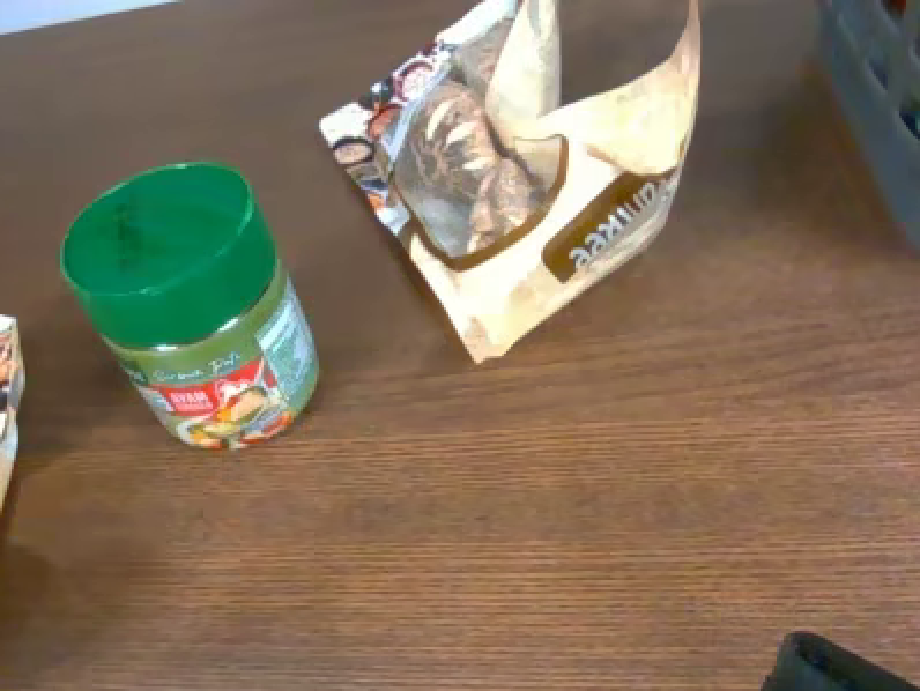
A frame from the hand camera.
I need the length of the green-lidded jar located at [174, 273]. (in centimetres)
10.1 centimeters
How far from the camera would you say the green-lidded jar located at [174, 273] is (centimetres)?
22.1 centimeters
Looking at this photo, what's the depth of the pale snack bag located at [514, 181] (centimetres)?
29.8 centimeters
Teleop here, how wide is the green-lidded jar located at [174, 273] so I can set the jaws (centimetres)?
6.1 centimeters
